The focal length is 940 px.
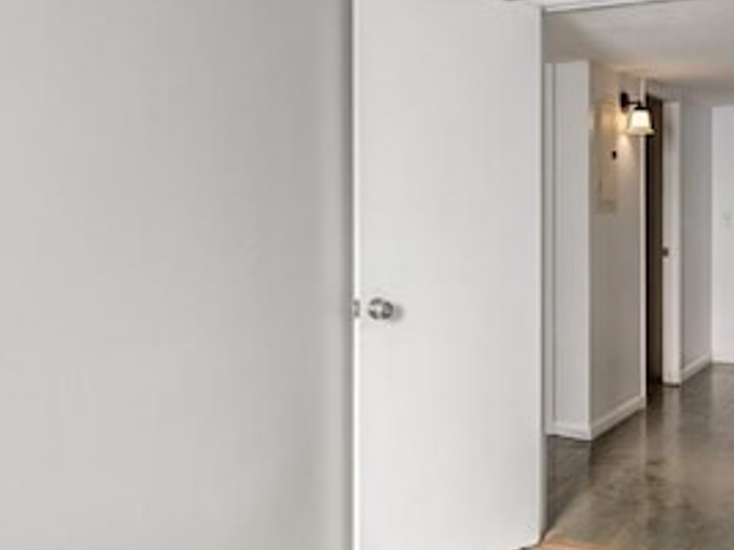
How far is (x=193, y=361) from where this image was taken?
2.50 metres

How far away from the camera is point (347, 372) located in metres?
3.12

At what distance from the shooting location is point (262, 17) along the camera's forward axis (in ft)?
8.76

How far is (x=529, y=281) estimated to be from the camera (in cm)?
344

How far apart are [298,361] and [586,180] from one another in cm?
257

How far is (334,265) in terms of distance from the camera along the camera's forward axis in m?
3.04

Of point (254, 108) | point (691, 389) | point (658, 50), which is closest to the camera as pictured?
point (254, 108)

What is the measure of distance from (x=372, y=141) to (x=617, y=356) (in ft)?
9.83

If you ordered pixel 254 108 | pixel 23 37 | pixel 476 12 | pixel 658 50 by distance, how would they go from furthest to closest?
pixel 658 50 > pixel 476 12 > pixel 254 108 > pixel 23 37

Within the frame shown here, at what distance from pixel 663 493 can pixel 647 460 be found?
553 mm

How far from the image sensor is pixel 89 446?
7.32 feet

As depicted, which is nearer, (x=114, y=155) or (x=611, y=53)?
(x=114, y=155)

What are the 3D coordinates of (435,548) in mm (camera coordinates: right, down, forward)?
(241, 920, 3251)

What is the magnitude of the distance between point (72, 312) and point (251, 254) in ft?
2.07

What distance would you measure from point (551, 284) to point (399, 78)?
7.72ft

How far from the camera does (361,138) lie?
2.98 m

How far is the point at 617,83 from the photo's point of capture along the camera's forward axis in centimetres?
546

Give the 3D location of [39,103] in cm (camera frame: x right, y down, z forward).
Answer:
(-70, -37, 205)

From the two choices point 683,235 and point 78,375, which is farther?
point 683,235

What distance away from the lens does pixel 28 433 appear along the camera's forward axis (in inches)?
82.5

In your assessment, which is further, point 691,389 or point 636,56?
point 691,389

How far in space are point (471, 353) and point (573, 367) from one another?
197cm

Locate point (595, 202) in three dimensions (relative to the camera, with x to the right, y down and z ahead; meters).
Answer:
(1.28, -0.41, 5.14)
